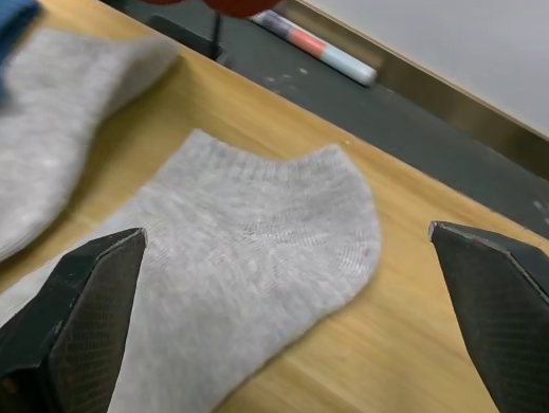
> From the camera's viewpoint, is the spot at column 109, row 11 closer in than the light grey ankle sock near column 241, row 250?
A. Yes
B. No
B.
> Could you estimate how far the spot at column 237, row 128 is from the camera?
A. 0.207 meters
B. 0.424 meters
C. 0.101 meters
A.
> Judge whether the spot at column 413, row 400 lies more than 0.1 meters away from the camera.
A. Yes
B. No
A.
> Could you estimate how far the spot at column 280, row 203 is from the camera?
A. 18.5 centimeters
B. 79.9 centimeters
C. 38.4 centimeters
A.
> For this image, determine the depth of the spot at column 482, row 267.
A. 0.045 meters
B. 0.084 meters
B.
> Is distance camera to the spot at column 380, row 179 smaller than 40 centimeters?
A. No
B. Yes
B.
